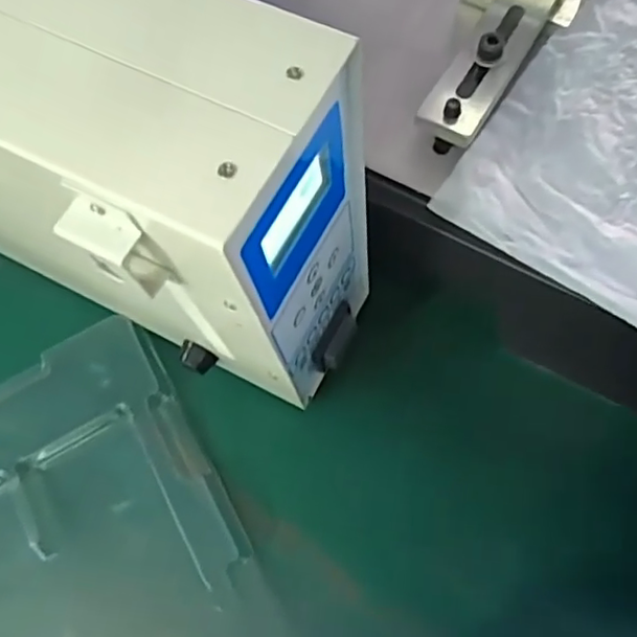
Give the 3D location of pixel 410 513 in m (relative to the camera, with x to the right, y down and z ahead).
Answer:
(0.052, 0.106, 0.359)

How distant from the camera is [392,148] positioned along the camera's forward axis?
1.073 feet

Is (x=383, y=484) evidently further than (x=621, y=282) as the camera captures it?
Yes

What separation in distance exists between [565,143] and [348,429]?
197 millimetres

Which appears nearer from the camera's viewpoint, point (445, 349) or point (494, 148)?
point (494, 148)

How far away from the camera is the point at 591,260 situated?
0.298 m

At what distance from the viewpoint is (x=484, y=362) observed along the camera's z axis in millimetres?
381

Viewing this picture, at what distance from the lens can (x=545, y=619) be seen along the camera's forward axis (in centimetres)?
32.3

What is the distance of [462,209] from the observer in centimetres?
31.1

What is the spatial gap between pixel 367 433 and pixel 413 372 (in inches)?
1.76

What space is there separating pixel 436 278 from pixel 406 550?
0.153m

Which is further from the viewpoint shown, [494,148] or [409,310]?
[409,310]

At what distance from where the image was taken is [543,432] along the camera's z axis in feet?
1.199

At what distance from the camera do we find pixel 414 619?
0.333m

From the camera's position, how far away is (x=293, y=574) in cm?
34.4

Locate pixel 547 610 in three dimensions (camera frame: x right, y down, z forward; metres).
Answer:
(0.115, 0.145, 0.325)

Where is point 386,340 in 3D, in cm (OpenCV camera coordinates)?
(4.2, 1.3, 38.7)

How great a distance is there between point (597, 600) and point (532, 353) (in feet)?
0.435

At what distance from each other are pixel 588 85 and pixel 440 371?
18.0cm

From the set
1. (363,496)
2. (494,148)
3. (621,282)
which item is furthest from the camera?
(363,496)

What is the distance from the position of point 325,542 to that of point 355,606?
3.4cm

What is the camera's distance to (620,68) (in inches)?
13.13

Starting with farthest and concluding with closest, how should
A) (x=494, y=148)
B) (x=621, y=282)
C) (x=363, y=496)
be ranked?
(x=363, y=496)
(x=494, y=148)
(x=621, y=282)
